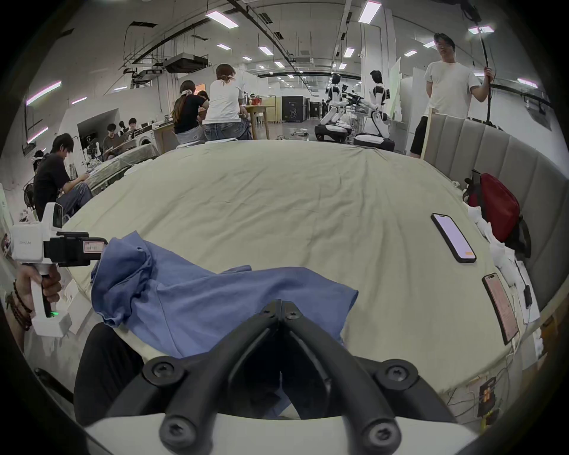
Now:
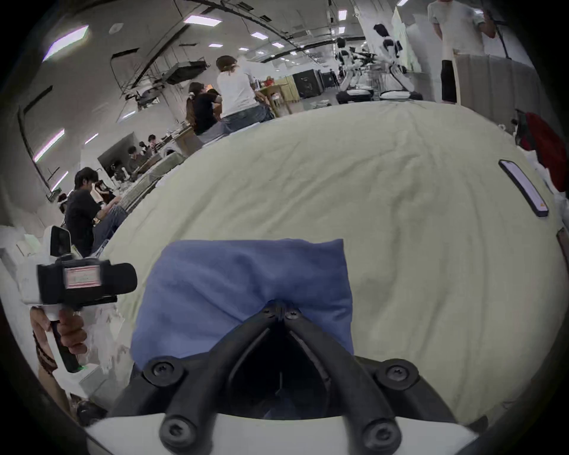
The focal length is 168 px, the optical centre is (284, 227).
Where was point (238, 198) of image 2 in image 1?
[197, 212]
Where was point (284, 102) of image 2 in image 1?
[265, 123]
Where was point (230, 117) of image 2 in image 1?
[210, 126]
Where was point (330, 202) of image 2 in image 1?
[265, 230]
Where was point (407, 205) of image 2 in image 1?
[323, 242]
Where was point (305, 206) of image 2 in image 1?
[246, 230]
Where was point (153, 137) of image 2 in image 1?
[134, 121]
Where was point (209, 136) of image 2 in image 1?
[186, 138]
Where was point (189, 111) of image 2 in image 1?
[176, 108]
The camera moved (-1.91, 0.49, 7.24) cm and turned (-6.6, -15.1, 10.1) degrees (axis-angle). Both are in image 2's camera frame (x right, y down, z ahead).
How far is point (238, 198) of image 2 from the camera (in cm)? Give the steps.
Match in image 1: (197, 212)
Lens distortion: too large to triangulate
Estimated depth ~ 30.6 cm
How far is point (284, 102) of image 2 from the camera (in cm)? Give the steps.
Match in image 1: (265, 123)
Lens distortion: too large to triangulate
Estimated depth ~ 189.5 cm
